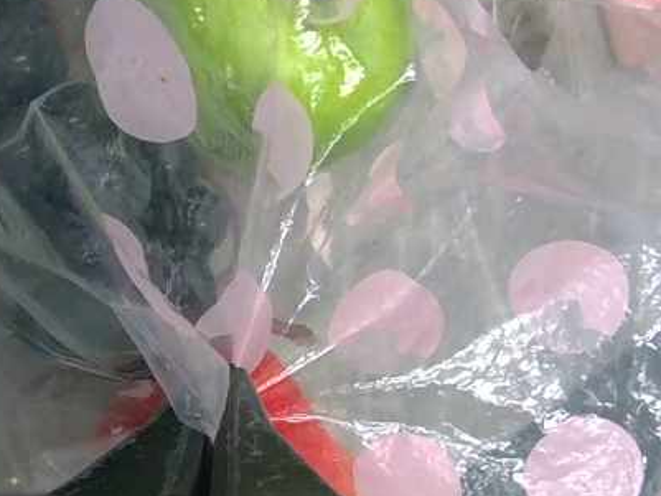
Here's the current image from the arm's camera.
How far away does the point at (104,467) sit from the point where this was shot? Answer in mm. Roughly is fine.
Answer:
85 mm.
Which is the closer of the two, the point at (56,396) or the point at (145,485)?
Answer:
The point at (145,485).
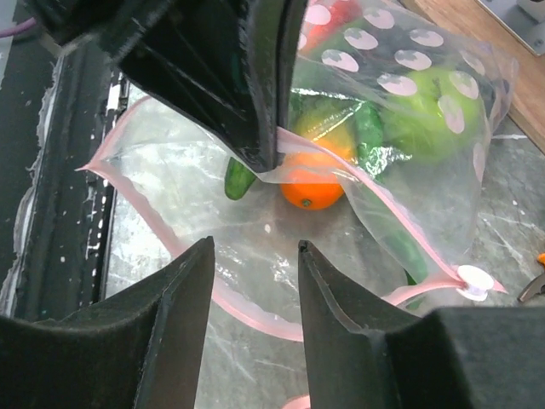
How far away does the point at (183,84) sit from the point where this was shot? Answer in mm. Roughly is fine.
Answer:
151 mm.
Which is the closer of the two, the point at (171,197) or the point at (434,22)?
Answer:
The point at (171,197).
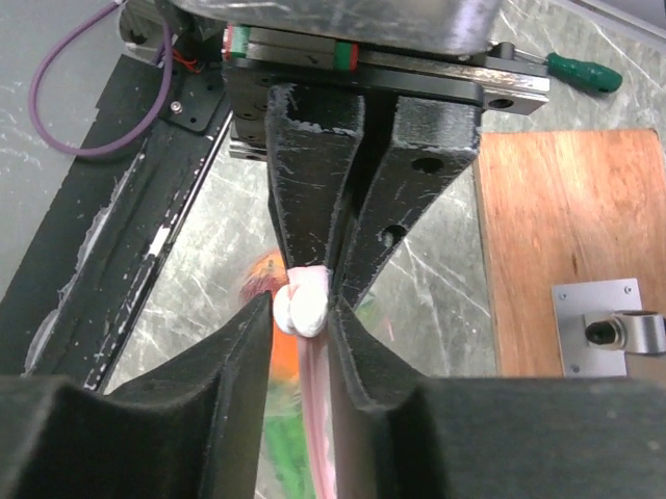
How far away does the point at (585,315) sit from the point where this was shot? Answer in mm. Roughly is fine.
Answer:
482 mm.
Which is the closer of the two, the point at (538,38) or the point at (606,343)?
Answer:
The point at (606,343).
